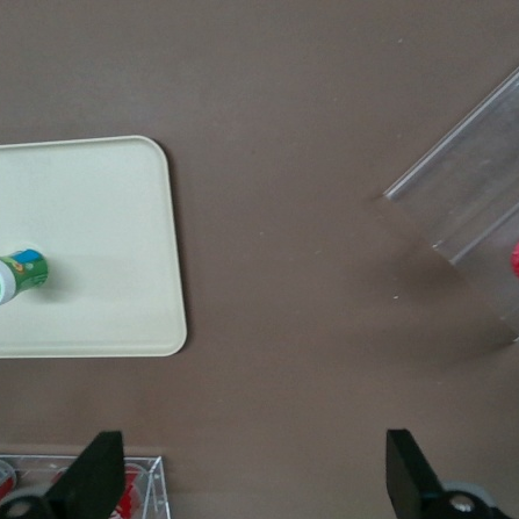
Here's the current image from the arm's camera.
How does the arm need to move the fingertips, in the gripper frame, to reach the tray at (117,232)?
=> left 0.194 m, then up 0.060 m, then forward 0.393 m
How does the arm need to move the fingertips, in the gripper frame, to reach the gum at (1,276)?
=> left 0.297 m, then up 0.014 m, then forward 0.325 m
